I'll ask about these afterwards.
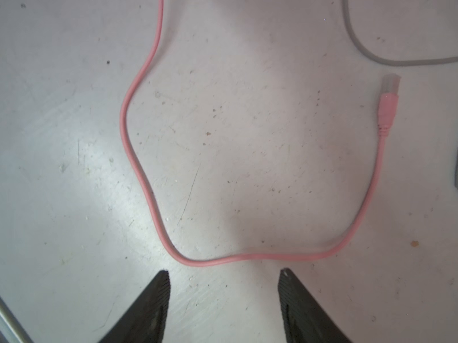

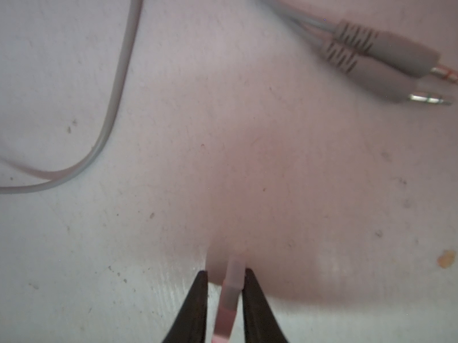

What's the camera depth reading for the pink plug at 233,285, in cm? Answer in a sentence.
It's about 8.2 cm away.
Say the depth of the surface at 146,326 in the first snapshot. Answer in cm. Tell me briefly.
Looks like 6.4 cm.
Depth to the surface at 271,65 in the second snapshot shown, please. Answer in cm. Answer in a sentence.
It's roughly 8.1 cm from the lens.
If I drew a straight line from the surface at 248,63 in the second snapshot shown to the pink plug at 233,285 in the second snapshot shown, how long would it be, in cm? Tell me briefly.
About 8.9 cm apart.
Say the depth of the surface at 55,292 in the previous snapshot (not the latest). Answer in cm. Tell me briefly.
Somewhere near 16.2 cm.
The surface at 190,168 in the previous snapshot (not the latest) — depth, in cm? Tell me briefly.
About 17.1 cm.
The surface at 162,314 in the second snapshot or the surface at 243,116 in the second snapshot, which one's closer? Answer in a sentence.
The surface at 243,116 in the second snapshot sits closer.
